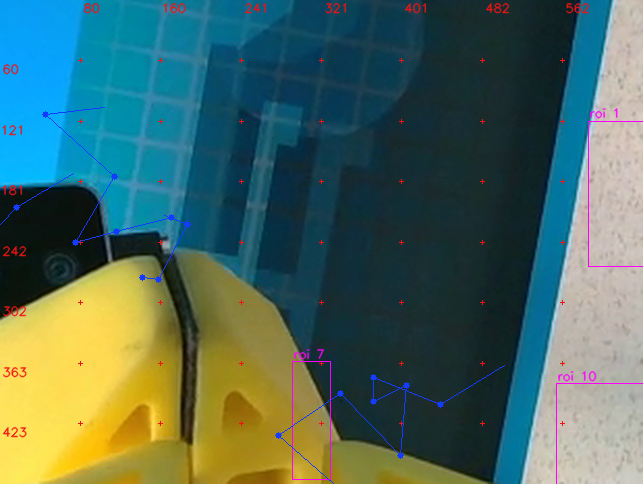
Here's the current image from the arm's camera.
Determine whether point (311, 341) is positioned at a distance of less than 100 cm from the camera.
Yes

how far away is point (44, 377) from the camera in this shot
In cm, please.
9.8 cm, roughly.

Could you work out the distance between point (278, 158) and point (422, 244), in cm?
Close to 14.2 cm.

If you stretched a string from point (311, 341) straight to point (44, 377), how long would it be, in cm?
Just about 60.8 cm.

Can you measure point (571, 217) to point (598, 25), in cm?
roughly 15.3 cm

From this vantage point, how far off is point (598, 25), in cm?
About 65.6 cm from the camera.

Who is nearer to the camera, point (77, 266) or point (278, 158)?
Point (77, 266), it seems.

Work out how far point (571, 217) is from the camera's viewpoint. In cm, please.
Roughly 66.0 cm.

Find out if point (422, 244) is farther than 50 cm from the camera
Yes

